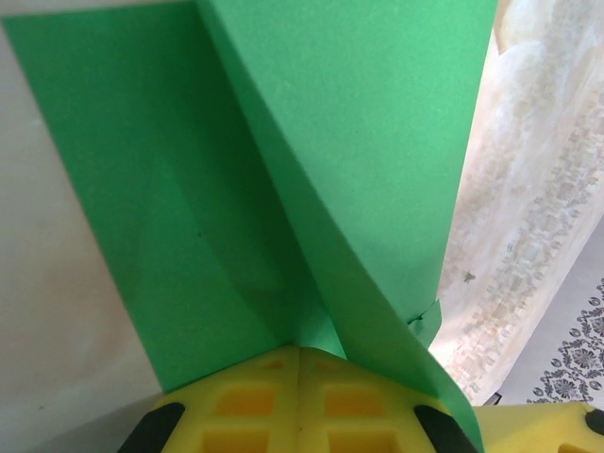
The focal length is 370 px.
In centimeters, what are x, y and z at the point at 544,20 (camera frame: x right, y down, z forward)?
(7.5, -6.3, 11.1)

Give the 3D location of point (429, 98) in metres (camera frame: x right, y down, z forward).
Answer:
(0.030, -0.029, 0.082)

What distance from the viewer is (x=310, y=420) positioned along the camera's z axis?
0.196ft

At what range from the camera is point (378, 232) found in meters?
0.090

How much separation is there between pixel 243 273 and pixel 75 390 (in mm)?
31

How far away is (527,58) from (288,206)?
0.327ft

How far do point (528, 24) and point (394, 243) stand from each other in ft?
0.244

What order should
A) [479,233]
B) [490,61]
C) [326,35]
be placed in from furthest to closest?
[479,233]
[490,61]
[326,35]

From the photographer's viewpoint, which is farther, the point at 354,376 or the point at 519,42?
the point at 519,42

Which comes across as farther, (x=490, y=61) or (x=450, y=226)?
(x=450, y=226)

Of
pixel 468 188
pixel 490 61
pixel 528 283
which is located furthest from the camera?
pixel 528 283

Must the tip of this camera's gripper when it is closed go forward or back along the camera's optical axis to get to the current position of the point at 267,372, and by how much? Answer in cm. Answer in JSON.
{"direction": "back", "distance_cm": 1.7}

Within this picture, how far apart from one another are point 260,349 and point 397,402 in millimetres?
30

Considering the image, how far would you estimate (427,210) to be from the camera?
10.4 cm

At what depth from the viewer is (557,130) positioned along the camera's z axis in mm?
172

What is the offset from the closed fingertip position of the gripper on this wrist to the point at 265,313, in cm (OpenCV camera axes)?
(-0.7, -1.7, -1.8)

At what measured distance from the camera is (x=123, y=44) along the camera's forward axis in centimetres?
4.0

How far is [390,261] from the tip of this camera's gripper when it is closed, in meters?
0.036

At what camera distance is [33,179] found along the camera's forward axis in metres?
0.040

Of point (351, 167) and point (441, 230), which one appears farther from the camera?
point (441, 230)

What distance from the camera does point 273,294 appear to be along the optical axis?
7.5cm

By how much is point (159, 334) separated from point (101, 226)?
0.022 metres

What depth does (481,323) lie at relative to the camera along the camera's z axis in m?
0.247

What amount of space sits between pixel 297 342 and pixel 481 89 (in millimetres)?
84

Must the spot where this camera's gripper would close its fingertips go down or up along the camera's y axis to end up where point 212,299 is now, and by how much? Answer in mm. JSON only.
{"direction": "up", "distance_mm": 22}

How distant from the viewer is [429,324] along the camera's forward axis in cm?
14.0

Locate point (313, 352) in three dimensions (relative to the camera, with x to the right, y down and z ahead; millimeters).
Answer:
(4, 28, 86)
